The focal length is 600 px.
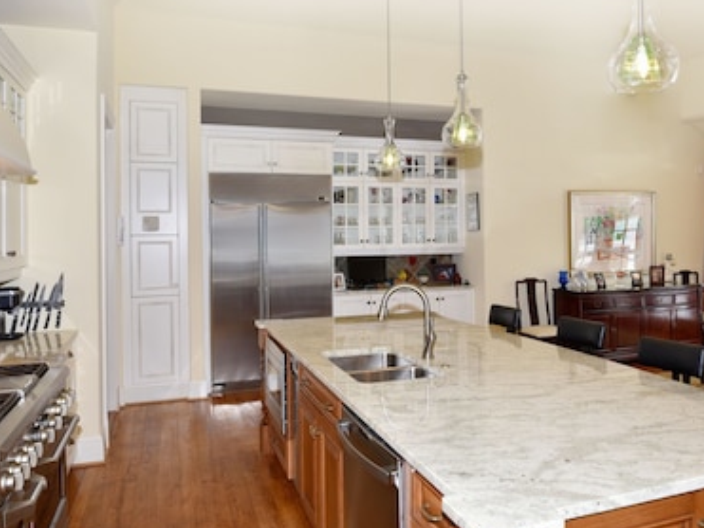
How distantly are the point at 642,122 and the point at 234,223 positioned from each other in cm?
474

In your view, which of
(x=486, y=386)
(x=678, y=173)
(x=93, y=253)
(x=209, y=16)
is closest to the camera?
(x=486, y=386)

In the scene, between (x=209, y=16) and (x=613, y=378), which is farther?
(x=209, y=16)

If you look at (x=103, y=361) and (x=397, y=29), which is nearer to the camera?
(x=103, y=361)

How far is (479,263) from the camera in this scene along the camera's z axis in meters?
6.19

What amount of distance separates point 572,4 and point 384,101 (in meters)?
1.99

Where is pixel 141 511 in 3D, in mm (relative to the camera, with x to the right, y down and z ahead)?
(-1064, 1254, 3217)

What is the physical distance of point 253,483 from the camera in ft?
11.5

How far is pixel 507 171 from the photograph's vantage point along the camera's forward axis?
6.12 m

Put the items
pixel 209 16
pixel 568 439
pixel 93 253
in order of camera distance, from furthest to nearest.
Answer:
pixel 209 16 > pixel 93 253 > pixel 568 439

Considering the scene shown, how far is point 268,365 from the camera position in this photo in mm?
3684

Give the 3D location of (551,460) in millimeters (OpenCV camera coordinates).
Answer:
(484, 473, 1455)

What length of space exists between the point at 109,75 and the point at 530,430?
13.4 feet

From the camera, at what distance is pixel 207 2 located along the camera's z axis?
4875 mm

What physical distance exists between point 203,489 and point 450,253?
397cm

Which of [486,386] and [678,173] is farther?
[678,173]

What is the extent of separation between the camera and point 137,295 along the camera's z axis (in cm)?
517

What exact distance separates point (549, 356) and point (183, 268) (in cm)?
349

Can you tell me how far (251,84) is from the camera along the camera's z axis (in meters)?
5.23

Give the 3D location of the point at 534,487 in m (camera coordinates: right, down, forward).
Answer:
(0.40, 0.48, 1.31)

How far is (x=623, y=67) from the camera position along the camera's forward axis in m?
2.31

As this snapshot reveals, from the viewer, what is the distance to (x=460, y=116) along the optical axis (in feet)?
10.5

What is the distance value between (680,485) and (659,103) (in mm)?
6538
